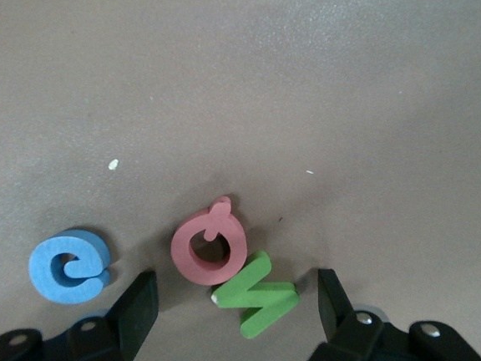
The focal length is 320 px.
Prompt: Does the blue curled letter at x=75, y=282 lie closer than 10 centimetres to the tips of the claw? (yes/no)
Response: Yes

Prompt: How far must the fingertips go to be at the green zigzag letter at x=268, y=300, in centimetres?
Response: 2.3 centimetres

